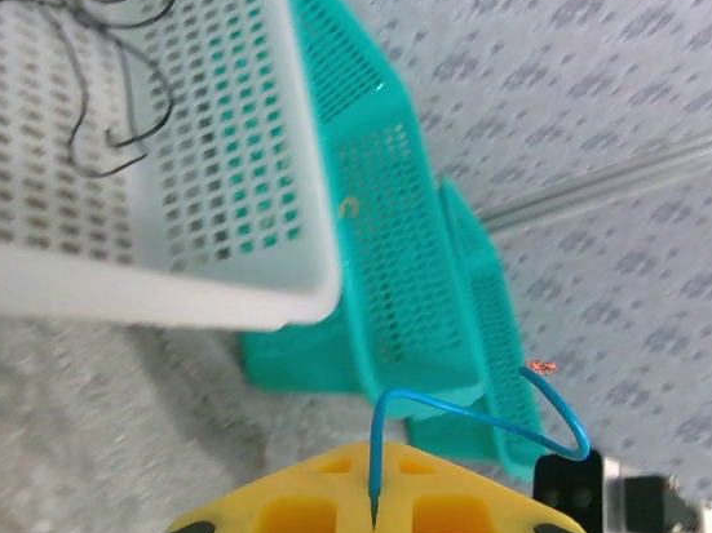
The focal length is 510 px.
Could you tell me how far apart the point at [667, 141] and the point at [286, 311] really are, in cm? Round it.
approx. 70 cm
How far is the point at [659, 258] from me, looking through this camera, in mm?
approx. 691 mm
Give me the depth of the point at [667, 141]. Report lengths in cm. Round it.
approx. 70 cm
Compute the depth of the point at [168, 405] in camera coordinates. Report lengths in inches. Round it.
approx. 11 in
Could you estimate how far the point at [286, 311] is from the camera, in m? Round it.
approx. 0.22 m
